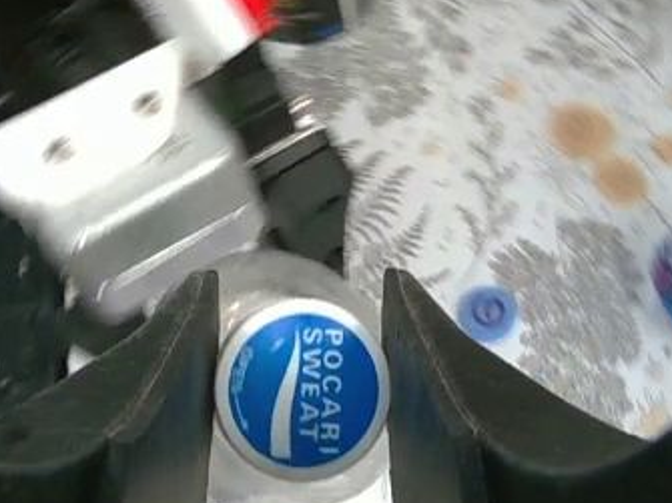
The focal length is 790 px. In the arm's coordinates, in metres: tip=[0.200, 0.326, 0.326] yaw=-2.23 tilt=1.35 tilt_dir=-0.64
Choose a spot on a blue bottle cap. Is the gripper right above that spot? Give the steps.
Blue bottle cap: pixel (303, 383)
Going straight down, the gripper lands at: (363, 483)
Offset right in the picture ≈ 0.001 m
Offset up in the picture ≈ -0.021 m (as if seen from straight overhead; perspective puts the point's pixel above the landing spot)
Picture right, in the arm's axes = (cos(yaw), sin(yaw)) = (cos(-2.23), sin(-2.23)) = (-0.612, -0.790)
Picture up, in the arm's axes = (-sin(yaw), cos(yaw)) = (0.790, -0.612)
Move = offset right × picture right + offset up × picture up = 0.001 × (-0.612, -0.790) + (-0.021) × (0.790, -0.612) = (-0.017, 0.012) m
Target = tip + move = (0.200, 0.326) + (-0.017, 0.012) = (0.183, 0.338) m
Distance to move = √((-0.017)² + 0.012²) = 0.021 m
Lined up (within 0.02 m)? 0.021 ≥ 0.02, so no
